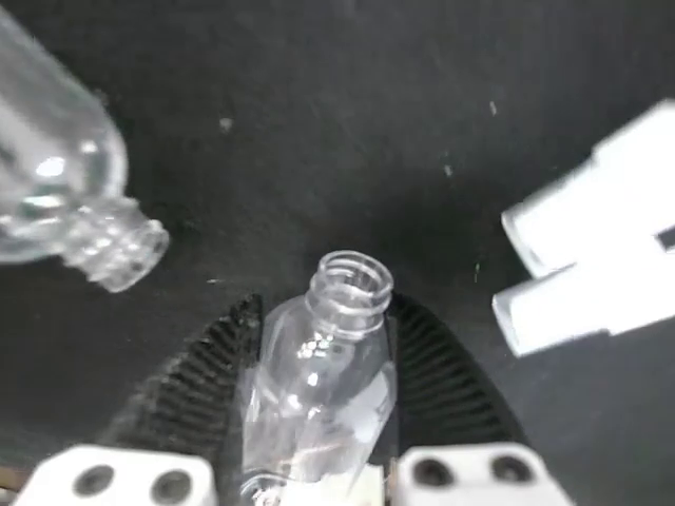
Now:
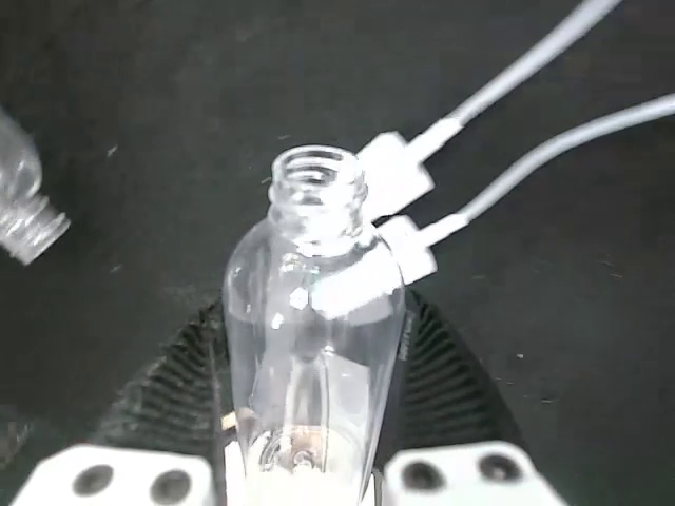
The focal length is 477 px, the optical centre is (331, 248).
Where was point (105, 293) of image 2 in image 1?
[194, 316]
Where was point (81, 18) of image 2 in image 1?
out of view
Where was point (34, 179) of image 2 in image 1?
[114, 169]
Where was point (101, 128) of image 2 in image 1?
[218, 90]
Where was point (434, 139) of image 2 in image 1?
out of view
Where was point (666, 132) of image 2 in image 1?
out of view
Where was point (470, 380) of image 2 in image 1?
on the gripper
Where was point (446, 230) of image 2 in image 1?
out of view
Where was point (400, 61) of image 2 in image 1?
out of view
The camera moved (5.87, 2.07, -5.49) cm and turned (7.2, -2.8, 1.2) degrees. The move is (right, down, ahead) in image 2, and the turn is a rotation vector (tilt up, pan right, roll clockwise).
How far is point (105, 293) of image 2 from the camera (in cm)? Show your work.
Same point in image 1: (194, 316)
Lens distortion: small
Corrected for the turn = (194, 316) rotated by (-7.2, 2.8, -1.2) degrees = (218, 380)
Disparity in x = 218 - 105 = 113 px
Pixels from centre = 218 - 331 = -113 px
Depth = (focal length * move right - pixels from centre * move ahead) / disparity = (477 * 5.87 - (-113) * (-5.49)) / 113 = (2799.99 - 620.37) / 113 = 2179.62 / 113 = 19.3 cm
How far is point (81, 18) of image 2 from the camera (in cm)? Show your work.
Same point in image 1: out of view, so can't triangulate
Depth by eye ≈ 15.0 cm
